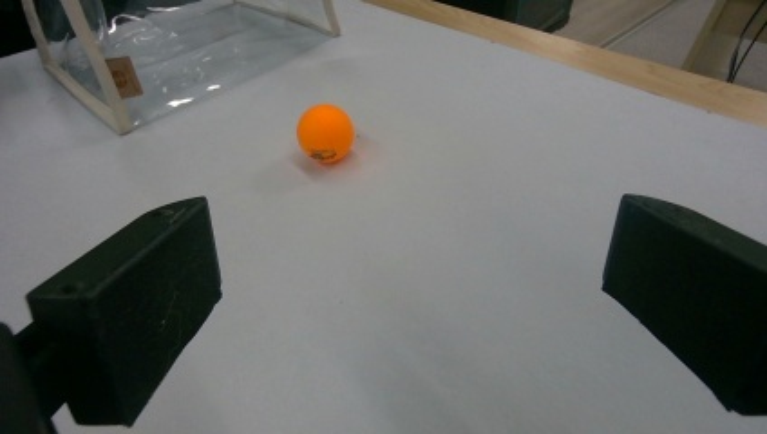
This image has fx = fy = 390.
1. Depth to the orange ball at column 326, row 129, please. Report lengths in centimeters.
26.5 cm
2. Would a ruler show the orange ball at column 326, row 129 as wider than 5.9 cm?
No
